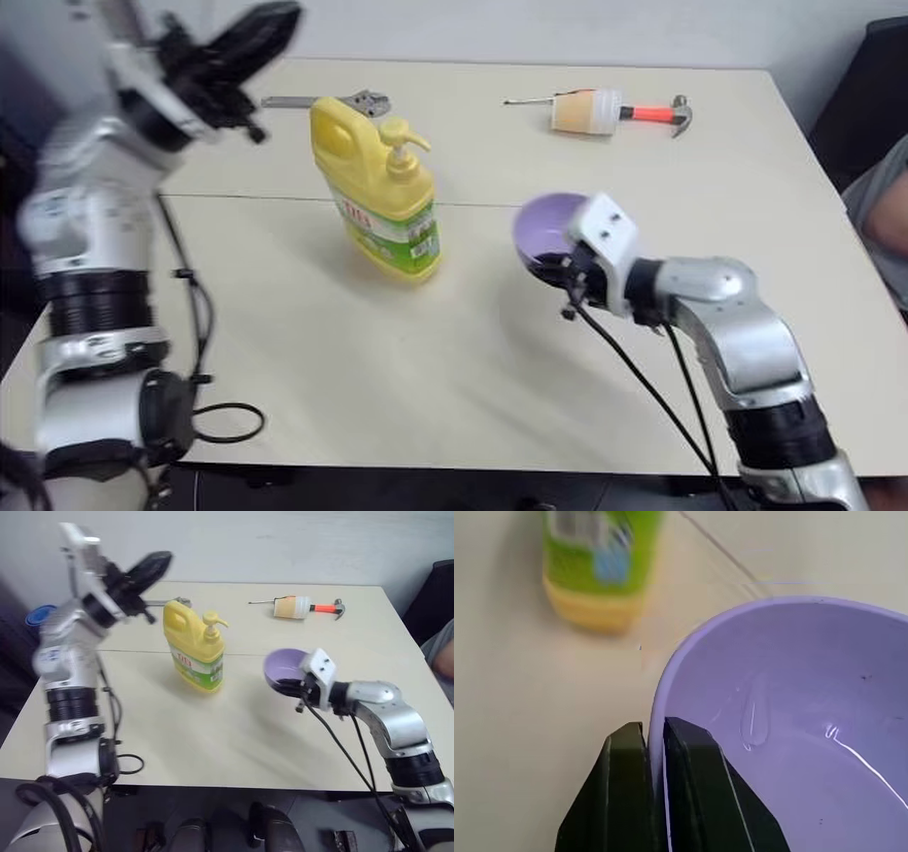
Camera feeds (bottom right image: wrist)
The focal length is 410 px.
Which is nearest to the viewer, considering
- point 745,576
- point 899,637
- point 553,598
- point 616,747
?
point 616,747

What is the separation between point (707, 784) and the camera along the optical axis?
69mm

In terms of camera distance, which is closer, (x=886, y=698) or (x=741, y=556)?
(x=886, y=698)

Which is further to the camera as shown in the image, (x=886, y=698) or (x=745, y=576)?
(x=745, y=576)

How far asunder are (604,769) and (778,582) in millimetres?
269

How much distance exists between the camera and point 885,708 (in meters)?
0.154

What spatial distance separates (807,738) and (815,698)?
15 mm

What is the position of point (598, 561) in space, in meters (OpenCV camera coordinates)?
(-0.037, -0.055, 0.184)

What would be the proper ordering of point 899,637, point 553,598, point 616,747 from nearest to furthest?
point 616,747
point 899,637
point 553,598

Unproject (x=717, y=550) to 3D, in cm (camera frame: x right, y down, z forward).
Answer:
(2.7, -9.9, 31.8)

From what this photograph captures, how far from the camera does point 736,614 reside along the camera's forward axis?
12.0cm

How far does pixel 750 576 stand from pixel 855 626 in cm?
17.9

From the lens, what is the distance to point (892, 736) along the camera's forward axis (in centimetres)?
15.6

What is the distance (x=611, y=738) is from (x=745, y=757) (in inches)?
3.25

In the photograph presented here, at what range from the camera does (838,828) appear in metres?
0.142

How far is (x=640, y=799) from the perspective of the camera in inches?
2.52

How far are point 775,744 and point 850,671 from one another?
0.118 feet

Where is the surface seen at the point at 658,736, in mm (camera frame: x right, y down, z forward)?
(-5, 11, 82)

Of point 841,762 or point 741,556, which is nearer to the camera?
point 841,762

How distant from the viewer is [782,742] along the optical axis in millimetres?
151

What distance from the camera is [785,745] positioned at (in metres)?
0.151

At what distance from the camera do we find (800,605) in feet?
0.429

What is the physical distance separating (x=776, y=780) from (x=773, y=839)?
0.284 feet
